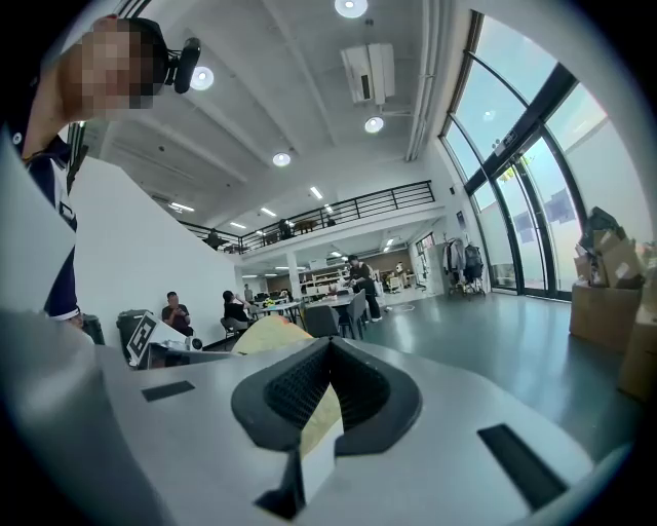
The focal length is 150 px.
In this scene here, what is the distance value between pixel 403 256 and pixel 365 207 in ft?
11.936

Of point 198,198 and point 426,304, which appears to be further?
point 198,198

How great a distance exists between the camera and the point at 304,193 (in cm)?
628.3

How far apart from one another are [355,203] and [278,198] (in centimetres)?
342.6

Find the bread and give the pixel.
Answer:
(265, 334)

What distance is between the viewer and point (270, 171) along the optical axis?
5.589 m

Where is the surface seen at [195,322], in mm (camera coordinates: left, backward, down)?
(2747, -2464, 1216)

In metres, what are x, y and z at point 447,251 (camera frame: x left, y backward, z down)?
(-2.935, -3.393, -0.282)

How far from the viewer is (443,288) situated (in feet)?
13.266

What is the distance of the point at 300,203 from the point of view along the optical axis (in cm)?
699.0

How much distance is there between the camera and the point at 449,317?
2.339 metres

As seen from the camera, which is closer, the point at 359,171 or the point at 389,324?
the point at 389,324

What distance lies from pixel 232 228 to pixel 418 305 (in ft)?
29.970

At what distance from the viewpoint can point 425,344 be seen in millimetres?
1791

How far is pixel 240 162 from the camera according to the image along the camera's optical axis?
4.836 m

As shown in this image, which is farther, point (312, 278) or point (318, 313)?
point (312, 278)

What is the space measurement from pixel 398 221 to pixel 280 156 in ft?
13.199

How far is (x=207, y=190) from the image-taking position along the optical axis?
214.31 inches
